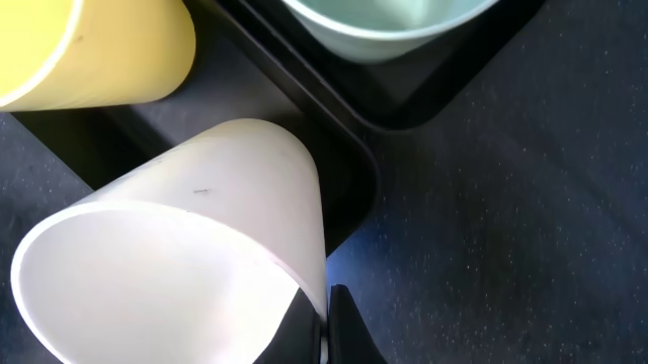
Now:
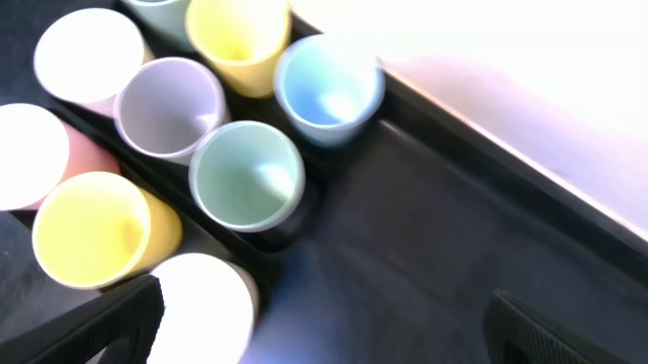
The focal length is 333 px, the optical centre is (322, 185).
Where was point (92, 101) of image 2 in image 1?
out of view
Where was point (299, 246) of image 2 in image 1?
[423, 121]
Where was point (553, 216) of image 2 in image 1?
out of view
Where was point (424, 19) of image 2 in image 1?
out of view
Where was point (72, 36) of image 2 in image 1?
out of view
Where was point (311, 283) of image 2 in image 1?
[432, 193]
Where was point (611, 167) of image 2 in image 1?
out of view
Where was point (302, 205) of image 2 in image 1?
[443, 41]
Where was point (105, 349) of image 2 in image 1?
on the gripper
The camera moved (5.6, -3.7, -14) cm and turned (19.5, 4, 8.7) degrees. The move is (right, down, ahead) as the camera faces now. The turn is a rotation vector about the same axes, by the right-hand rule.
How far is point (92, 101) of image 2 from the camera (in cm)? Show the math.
Match in image 1: out of view, so can't triangulate
Depth by eye ≈ 22.8 cm
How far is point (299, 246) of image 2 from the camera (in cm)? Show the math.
Match in image 1: (423, 121)
Lens distortion: small
With the camera's turn undone = (423, 121) rotated by (-19.5, -4, -8.7) degrees = (395, 223)
Shift in x = 395 − 299 = 96 px
Pixels from centre = 395 − 322 = 73 px
Depth = (focal length × move right − pixels from centre × move ahead) ÷ shift = (333 × 5.6 − 73 × (-14)) ÷ 96 = (1864.8 − (-1022)) ÷ 96 = 2886.8 ÷ 96 = 30.1 cm
